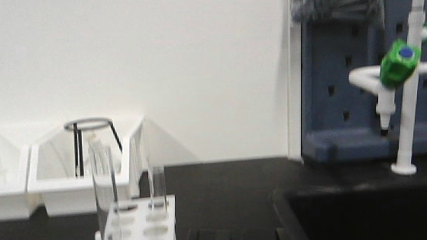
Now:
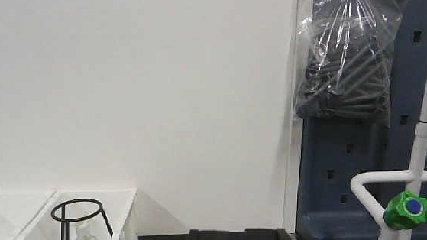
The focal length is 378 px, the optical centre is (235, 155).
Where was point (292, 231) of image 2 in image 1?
[298, 154]
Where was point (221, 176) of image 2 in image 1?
[225, 100]
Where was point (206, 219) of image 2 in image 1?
[213, 146]
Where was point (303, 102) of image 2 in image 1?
[299, 6]
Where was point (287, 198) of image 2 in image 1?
[291, 119]
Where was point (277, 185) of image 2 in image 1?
[280, 107]
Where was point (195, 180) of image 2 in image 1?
[200, 105]
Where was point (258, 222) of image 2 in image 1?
[264, 147]
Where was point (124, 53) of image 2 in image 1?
out of view
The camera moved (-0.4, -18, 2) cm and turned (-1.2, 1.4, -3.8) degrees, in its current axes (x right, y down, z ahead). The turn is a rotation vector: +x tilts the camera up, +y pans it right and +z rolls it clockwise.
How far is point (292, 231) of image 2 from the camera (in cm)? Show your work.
Match in image 1: (298, 154)
Lens distortion: small
Corrected for the turn = (298, 154) rotated by (1.2, -1.4, 3.8) degrees = (289, 150)
Shift in y = 150 − 231 = -81 px
Pixels from centre = 150 − 155 = -5 px
Depth = (focal length × move down − pixels from centre × move ahead) ÷ shift = (378 × (-18) − (-5) × 2) ÷ (-81) = (-6804 − (-10)) ÷ (-81) = -6794 ÷ (-81) = 83.9 cm
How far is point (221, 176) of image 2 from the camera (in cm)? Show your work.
Match in image 1: (225, 100)
Lens distortion: small
Corrected for the turn = (225, 100) rotated by (1.2, -1.4, 3.8) degrees = (220, 91)
Shift in y = 91 − 176 = -85 px
Pixels from centre = 91 − 155 = -64 px
Depth = (focal length × move down − pixels from centre × move ahead) ÷ shift = (378 × (-18) − (-64) × 2) ÷ (-85) = (-6804 − (-128)) ÷ (-85) = -6676 ÷ (-85) = 78.5 cm
